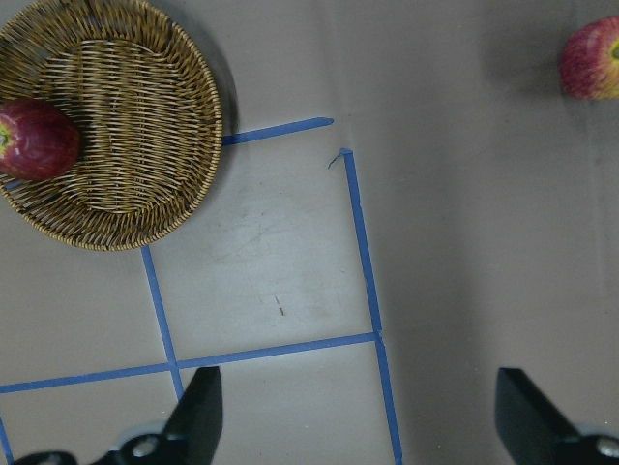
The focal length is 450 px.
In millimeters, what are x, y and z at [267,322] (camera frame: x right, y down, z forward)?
(-57, 102, 511)

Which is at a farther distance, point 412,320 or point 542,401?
point 412,320

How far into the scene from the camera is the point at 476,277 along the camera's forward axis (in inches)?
19.12

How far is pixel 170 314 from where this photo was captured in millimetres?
516

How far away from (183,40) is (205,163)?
11.5cm

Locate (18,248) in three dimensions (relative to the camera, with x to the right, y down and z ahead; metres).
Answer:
(-0.339, 0.019, 0.510)

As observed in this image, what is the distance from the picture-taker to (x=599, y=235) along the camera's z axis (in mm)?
469

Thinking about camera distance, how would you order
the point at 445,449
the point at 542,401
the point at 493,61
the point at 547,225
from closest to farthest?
the point at 542,401 → the point at 493,61 → the point at 547,225 → the point at 445,449

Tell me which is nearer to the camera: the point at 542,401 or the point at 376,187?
the point at 542,401

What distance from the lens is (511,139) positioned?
455 millimetres

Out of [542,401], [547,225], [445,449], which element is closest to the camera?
[542,401]

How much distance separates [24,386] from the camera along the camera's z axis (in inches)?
21.54

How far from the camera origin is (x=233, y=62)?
456mm

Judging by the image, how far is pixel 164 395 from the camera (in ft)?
1.766

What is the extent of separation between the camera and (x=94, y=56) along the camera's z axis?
0.460 m

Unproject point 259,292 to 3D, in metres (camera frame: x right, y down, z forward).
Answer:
(-0.065, 0.067, 0.504)

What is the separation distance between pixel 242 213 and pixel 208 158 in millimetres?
71

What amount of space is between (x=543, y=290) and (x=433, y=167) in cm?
17.9

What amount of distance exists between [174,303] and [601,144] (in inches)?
18.97

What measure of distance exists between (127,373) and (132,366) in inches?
0.48

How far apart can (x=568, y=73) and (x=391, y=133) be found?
0.549ft

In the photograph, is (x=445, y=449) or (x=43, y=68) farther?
(x=445, y=449)

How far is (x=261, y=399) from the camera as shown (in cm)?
53.0
